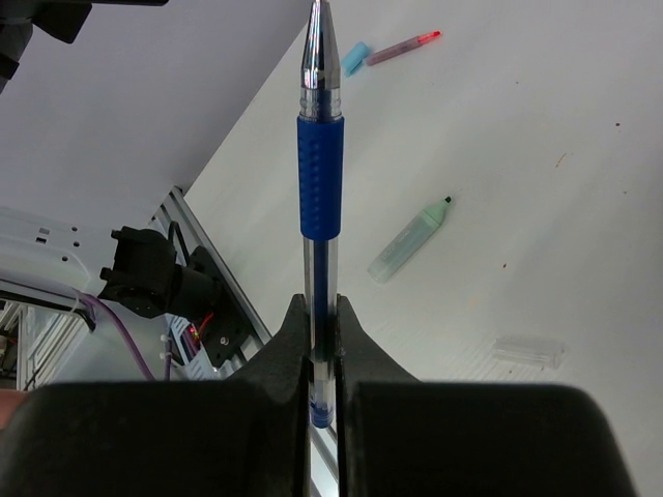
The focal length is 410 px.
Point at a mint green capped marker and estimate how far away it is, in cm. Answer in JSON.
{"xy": [410, 240], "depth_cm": 37.8}
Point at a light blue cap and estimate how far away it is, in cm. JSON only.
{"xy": [355, 57], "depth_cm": 53.4}
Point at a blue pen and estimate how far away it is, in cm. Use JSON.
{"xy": [318, 176], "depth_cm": 9.0}
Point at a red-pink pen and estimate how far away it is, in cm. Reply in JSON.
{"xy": [404, 47], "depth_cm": 48.8}
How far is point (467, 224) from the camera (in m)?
0.356
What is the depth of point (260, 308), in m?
0.487
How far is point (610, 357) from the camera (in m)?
0.258
